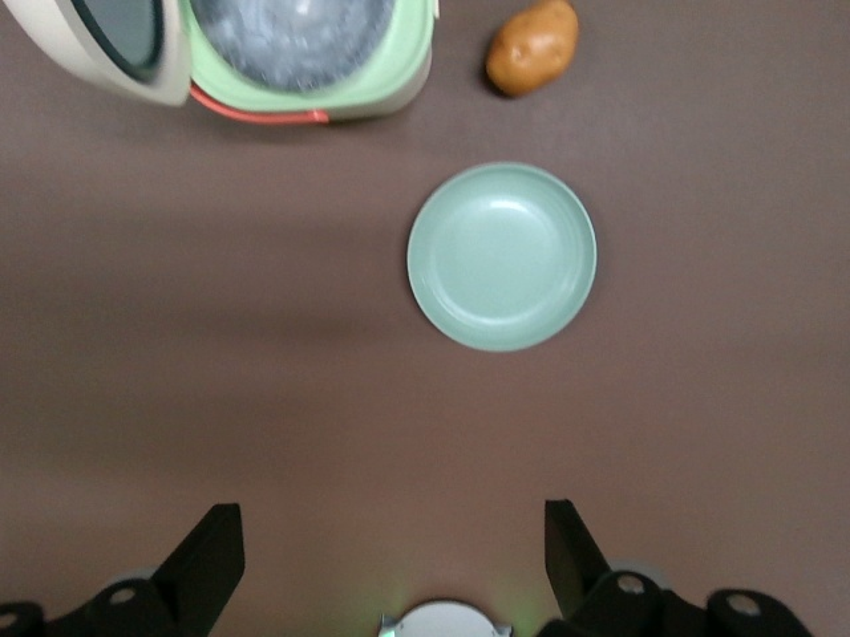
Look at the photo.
Query: Estimate how far the mint-green plate at [504, 256] sits to the left or right of the gripper tips. Measure in mm. Tell me briefly.
Result: Looks like 87mm to the right.
Query: How much should the claw move across and up or down to aim at the open cooker at [319, 60], in mm? Tell me briefly.
Result: The offset is 69mm to the left and 206mm up.
Query: How far are the tips of the gripper jaws from the brown potato at [533, 47], in mm? Tell me briefly.
Result: 436mm away.
Query: How much approach distance remains between the fingertips and the mint-green plate at [504, 256], in mm? Tell me briefly.
Result: 415mm or so.
Query: Would the jaws have to travel up or down in the wrist-cam image to be aimed directly at the mint-green plate at [504, 256]? Tell me briefly.
Result: Up, toward the mint-green plate at [504, 256].
